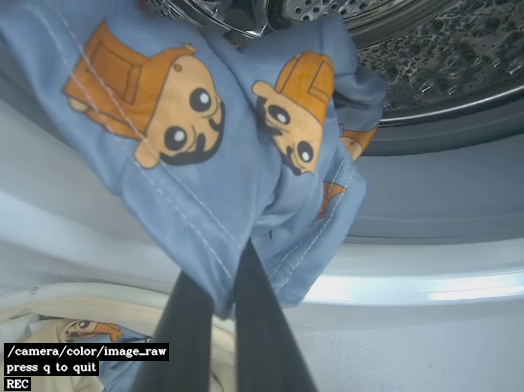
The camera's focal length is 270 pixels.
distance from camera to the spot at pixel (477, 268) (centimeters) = 20.1
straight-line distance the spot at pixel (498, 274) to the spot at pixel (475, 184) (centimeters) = 8.3
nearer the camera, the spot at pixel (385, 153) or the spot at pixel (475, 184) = spot at pixel (475, 184)
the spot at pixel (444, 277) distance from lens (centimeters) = 21.4
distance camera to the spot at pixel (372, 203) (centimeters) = 18.5
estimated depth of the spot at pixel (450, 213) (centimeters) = 16.8
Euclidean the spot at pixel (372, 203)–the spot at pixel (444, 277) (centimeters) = 8.8
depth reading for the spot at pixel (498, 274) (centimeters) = 20.4
